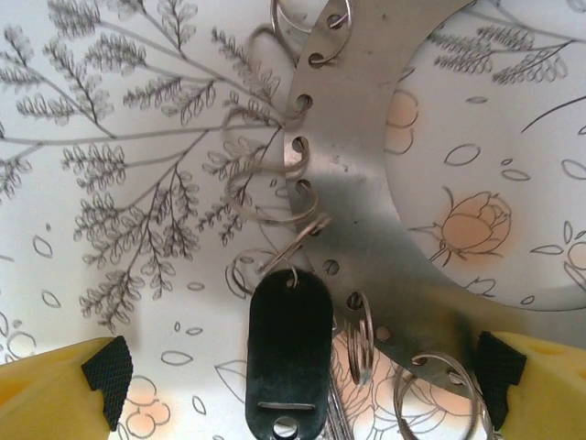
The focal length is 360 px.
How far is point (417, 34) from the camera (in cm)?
9.7
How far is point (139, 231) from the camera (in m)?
0.101
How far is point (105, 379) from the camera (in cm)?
8.4
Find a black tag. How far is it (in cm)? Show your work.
Pixel: (289, 353)
Edge pixels: (248, 352), (331, 356)
Size in pixels = sqrt((331 - 248)^2 + (356 - 352)^2) = 83 px
Actual size ≈ 2.2 cm
Depth = focal length * actual size / size in pixels = 360 * 2.2 / 83 = 9.5 cm
